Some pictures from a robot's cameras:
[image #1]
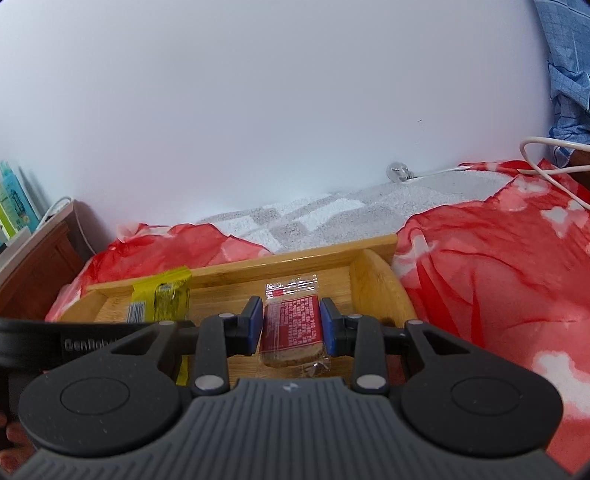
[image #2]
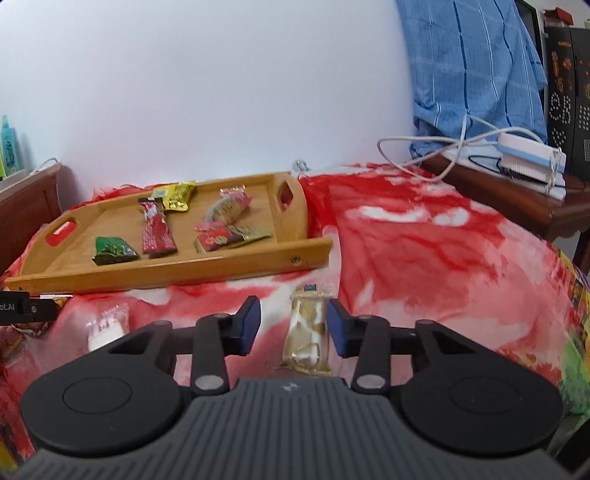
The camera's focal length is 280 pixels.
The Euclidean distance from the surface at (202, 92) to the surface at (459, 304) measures 63.3 cm.
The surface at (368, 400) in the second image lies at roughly 5.1 cm from the camera.
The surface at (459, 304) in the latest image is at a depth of 18.6 cm.
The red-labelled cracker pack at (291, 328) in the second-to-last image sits 13.2 cm from the camera.
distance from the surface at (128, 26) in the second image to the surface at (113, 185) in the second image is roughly 42.1 cm
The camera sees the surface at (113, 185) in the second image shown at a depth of 60.9 cm.
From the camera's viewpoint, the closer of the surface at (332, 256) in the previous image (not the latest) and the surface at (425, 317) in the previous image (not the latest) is the surface at (425, 317) in the previous image (not the latest).
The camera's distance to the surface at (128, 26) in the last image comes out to 42.8 cm.
